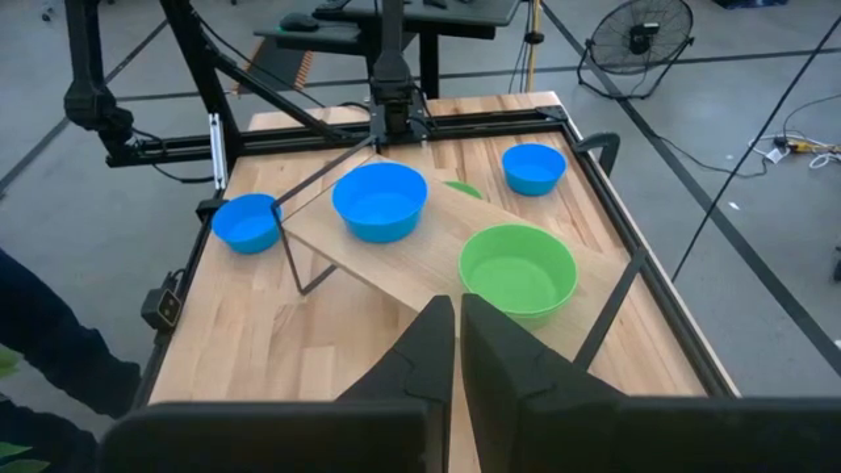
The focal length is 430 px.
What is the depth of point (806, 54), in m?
3.034
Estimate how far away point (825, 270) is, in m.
1.704
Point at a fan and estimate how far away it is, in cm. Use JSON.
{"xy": [640, 40], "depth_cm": 255.3}
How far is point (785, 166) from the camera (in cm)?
217.7
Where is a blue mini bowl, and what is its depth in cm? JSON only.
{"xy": [243, 224], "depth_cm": 77.0}
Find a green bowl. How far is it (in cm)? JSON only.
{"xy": [518, 270], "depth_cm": 47.4}
